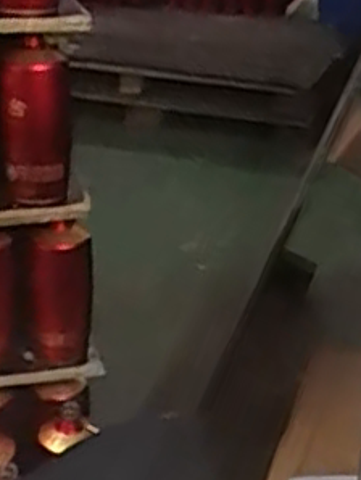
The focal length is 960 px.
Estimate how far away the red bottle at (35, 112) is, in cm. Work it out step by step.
Opposite edges: (35, 38), (35, 206)
Actual size ≈ 19.5 cm
Apparent size = 206 − 38 = 168 px
Distance = focal length × actual size ÷ apparent size = 960 × 19.5 ÷ 168 = 111.4 cm
